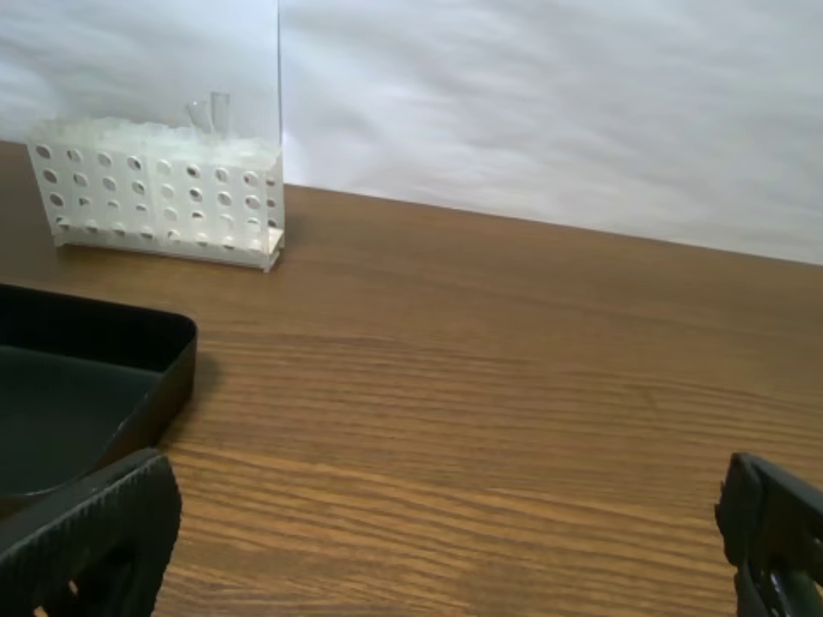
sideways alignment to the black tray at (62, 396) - 225 millimetres left
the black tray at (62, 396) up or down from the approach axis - down
